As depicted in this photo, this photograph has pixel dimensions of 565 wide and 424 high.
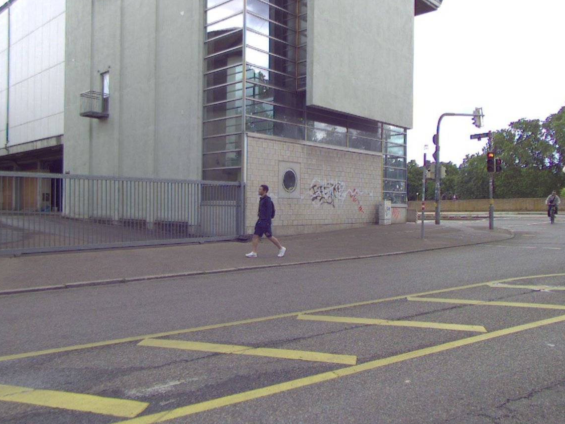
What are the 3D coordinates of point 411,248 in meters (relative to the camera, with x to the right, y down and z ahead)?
(3.72, 1.01, 14.56)

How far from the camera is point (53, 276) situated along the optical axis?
8.95 m

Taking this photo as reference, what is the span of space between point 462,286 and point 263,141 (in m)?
11.5

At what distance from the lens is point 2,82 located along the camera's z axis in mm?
37180

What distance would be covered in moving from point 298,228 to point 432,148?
10.8 metres

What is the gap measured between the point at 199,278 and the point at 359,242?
7.58 metres

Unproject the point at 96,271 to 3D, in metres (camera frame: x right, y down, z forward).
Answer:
(-3.70, 1.13, 9.55)

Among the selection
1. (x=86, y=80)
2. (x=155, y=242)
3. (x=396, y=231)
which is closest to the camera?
(x=155, y=242)

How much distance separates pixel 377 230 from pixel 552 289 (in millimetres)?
10845

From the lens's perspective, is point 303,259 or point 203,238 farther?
point 203,238

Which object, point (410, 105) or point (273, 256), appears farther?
point (410, 105)

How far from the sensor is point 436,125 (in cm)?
2689

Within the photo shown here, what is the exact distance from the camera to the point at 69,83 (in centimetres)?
2598

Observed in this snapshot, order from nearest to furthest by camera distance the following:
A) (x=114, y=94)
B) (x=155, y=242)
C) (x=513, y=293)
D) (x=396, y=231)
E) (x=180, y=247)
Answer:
(x=513, y=293) < (x=180, y=247) < (x=155, y=242) < (x=396, y=231) < (x=114, y=94)

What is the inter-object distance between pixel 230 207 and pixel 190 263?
6966 millimetres

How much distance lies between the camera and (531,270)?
9.70 metres

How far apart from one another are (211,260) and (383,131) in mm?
15889

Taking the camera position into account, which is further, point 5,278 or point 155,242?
point 155,242

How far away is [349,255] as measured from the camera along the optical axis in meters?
12.8

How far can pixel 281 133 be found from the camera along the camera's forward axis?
19060 mm

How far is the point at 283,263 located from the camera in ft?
37.1

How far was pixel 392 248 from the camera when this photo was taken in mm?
14398

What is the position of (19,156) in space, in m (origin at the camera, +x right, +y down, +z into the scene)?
(-22.76, -4.61, 40.65)
